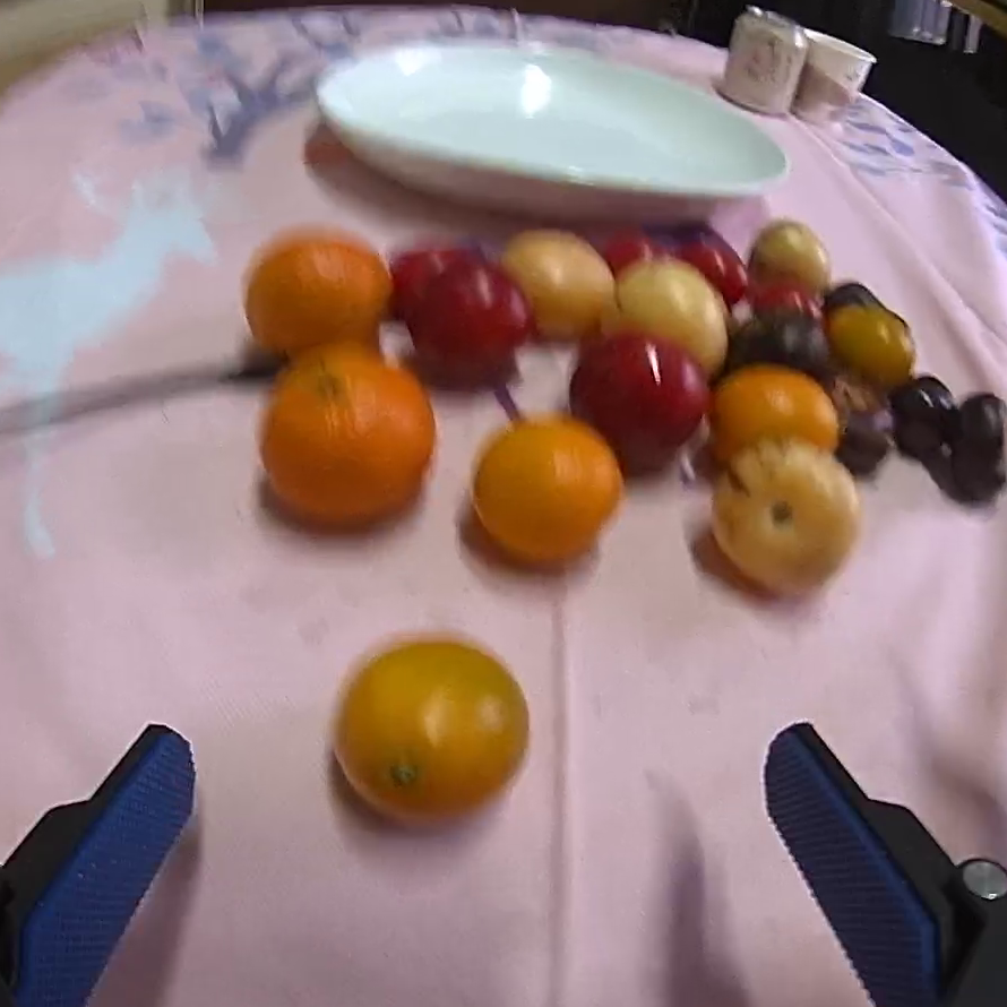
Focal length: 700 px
To reach the paper cup, the small orange citrus fruit near (346, 424) would have to move horizontally in the image, toward the right.
Considering only the image's vertical axis, the way the paper cup lies from the small orange citrus fruit near (346, 424) is up.
With respect to the white plate near (522, 128), the small orange citrus fruit near (346, 424) is positioned to the left in the frame.
Compared with the small orange citrus fruit near (346, 424), the white plate near (522, 128) is, in distance from the camera, farther.
the small orange citrus fruit near (346, 424) is the destination; in depth from the camera, the paper cup goes closer
Considering only the image's vertical axis, the way the white plate near (522, 128) lies from the small orange citrus fruit near (346, 424) is up.
